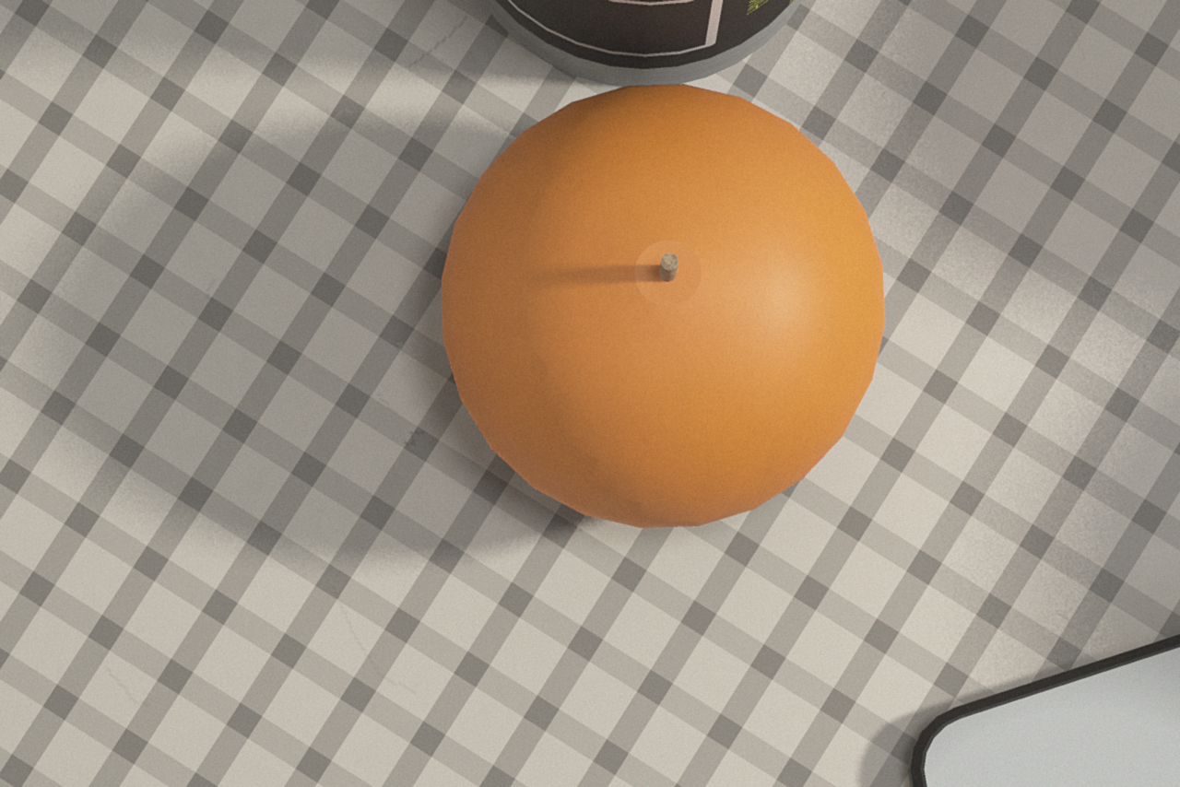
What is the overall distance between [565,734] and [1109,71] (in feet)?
0.446

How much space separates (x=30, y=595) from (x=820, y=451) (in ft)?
0.419

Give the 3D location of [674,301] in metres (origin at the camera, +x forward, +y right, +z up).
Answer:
(0.625, 0.012, 0.013)

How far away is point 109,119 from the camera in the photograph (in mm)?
690

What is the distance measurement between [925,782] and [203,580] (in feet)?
0.382

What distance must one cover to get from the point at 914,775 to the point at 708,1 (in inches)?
4.93

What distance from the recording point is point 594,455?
0.633 m

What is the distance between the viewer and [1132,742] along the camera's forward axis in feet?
2.198

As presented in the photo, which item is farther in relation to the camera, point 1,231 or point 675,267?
point 1,231

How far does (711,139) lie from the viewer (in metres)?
0.634

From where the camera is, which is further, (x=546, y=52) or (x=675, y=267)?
(x=546, y=52)

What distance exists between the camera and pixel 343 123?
69.0 cm

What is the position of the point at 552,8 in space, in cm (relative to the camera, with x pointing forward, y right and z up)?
(65.1, -0.6, 5.7)

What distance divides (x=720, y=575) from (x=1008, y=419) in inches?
2.03

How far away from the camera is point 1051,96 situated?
0.692 m

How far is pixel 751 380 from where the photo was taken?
0.628 metres

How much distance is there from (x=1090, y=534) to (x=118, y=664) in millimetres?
153

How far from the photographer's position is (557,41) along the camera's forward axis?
0.672 metres

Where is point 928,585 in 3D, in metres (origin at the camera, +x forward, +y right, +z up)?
(0.681, 0.053, -0.030)

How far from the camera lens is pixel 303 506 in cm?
68.2
